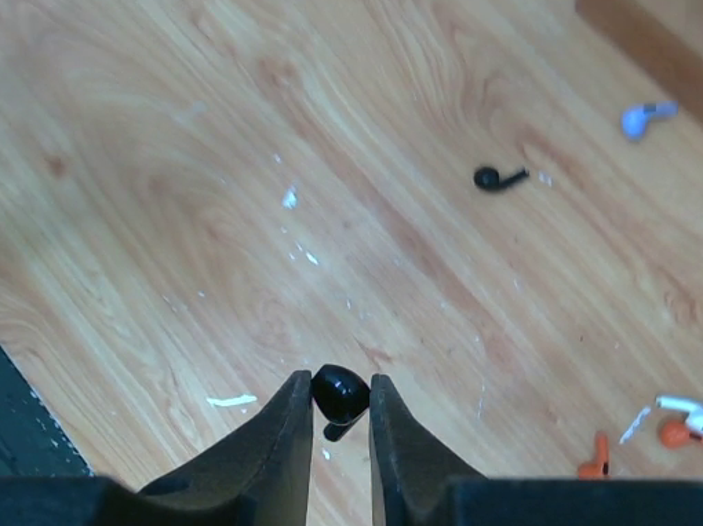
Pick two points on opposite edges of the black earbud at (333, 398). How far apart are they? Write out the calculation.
Actual size ≈ 1.6 cm
Edge pixels: (313, 378), (356, 421)
Size in pixels = √((356 − 313)² + (421 − 378)²) = 61 px
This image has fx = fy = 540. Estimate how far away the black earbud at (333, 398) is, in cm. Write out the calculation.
Depth = focal length × actual size ÷ size in pixels = 540 × 1.6 ÷ 61 = 14.2 cm
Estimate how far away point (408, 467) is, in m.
0.083
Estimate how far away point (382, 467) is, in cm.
8.6
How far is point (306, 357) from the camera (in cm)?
34.5
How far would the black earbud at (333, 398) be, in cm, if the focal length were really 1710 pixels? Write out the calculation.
Depth = focal length × actual size ÷ size in pixels = 1710 × 1.6 ÷ 61 = 44.9 cm
